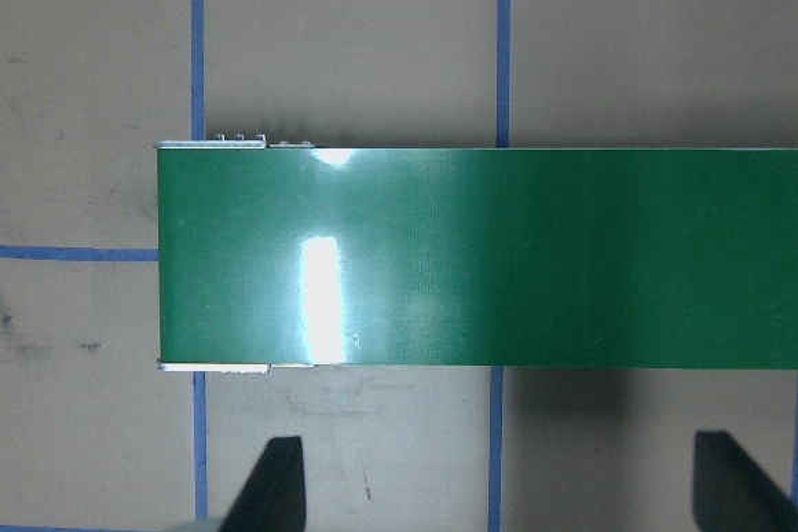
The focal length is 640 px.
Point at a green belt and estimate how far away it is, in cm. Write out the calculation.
Pixel: (597, 259)
Edges: (519, 149), (519, 364)
Span in pixels = 364 - 149 = 215 px
Physical span ~ 14.7 cm
Depth = focal length * physical span / span in pixels = 640 * 14.7 / 215 = 43.8 cm
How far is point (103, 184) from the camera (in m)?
0.51
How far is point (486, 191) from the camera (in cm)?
43.2
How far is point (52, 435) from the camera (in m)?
0.53
